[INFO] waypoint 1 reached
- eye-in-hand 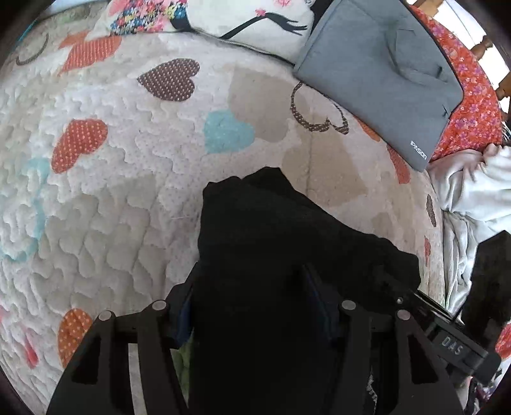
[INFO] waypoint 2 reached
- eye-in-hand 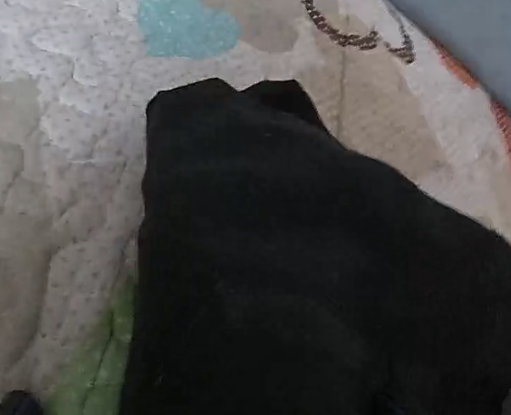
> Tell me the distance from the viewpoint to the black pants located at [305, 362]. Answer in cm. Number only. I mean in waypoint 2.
8.8
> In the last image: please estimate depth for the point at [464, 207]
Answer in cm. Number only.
24.9
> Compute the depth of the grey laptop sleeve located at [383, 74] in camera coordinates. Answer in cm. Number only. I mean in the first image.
21.9
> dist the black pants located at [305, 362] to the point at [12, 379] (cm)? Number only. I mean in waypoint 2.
7.8
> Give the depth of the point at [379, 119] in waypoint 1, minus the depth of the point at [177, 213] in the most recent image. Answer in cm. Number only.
17.8
